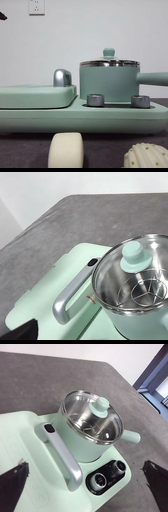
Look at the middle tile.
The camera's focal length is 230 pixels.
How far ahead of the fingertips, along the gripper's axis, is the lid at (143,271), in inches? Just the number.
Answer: 9
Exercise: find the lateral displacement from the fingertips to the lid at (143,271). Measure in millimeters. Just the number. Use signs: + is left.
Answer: -44
